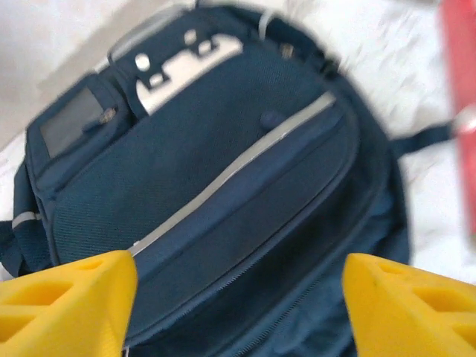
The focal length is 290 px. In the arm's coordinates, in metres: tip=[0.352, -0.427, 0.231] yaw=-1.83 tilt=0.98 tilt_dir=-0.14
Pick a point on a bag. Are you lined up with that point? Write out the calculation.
Bag: pixel (222, 144)
Where the gripper would land, going straight down: (266, 291)
Error right in the picture ≈ -0.030 m
Error up in the picture ≈ 0.103 m
Picture right, in the arm's axes = (cos(yaw), sin(yaw)) = (cos(-1.83), sin(-1.83)) = (-0.256, -0.967)
Picture up, in the arm's axes = (-sin(yaw), cos(yaw)) = (0.967, -0.256)
Move = error right × picture right + error up × picture up = -0.030 × (-0.256, -0.967) + 0.103 × (0.967, -0.256) = (0.107, 0.003) m
Goal = tip + move = (0.352, -0.427) + (0.107, 0.003) = (0.459, -0.424) m
Length of the move = √(0.107² + 0.003²) = 0.107 m
Lined up (within 0.02 m)? 0.107 ≥ 0.02, so no
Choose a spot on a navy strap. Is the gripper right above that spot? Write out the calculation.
Navy strap: pixel (432, 135)
Where the gripper would land, going straight down: (266, 291)
Error right in the picture ≈ 0.177 m
Error up in the picture ≈ 0.169 m
Picture right, in the arm's axes = (cos(yaw), sin(yaw)) = (cos(-1.83), sin(-1.83)) = (-0.256, -0.967)
Picture up, in the arm's axes = (-sin(yaw), cos(yaw)) = (0.967, -0.256)
Move = error right × picture right + error up × picture up = 0.177 × (-0.256, -0.967) + 0.169 × (0.967, -0.256) = (0.118, -0.214) m
Goal = tip + move = (0.352, -0.427) + (0.118, -0.214) = (0.470, -0.641) m
Length of the move = √(0.118² + (-0.214)²) = 0.244 m
Lined up (within 0.02 m)? 0.244 ≥ 0.02, so no
